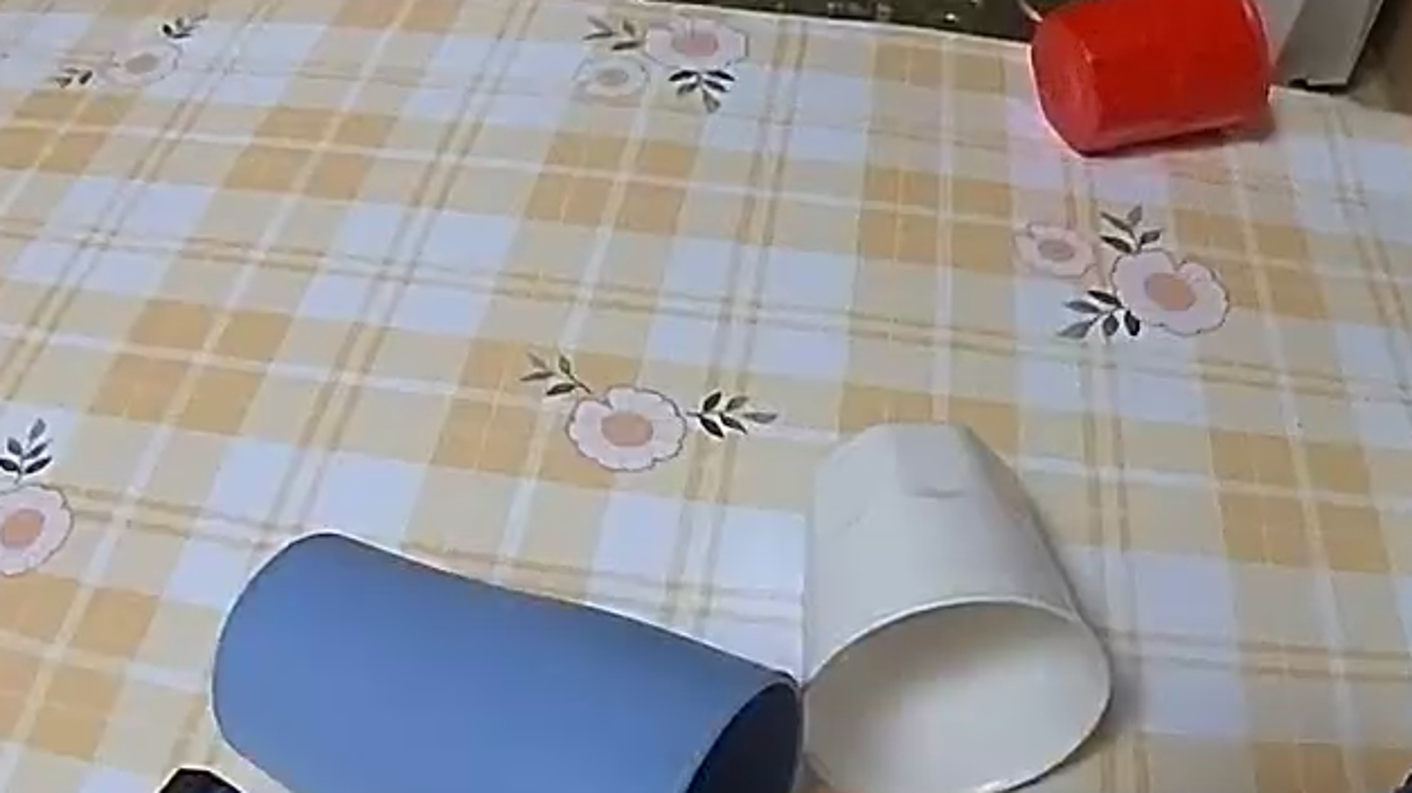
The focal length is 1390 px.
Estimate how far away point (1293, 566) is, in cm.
34.6
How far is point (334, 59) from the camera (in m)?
0.474
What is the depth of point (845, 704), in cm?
27.3
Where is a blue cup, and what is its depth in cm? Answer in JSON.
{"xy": [573, 771], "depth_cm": 21.6}
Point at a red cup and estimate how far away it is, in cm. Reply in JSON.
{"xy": [1160, 59], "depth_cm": 44.3}
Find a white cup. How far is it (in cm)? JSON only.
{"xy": [960, 670], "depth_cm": 27.7}
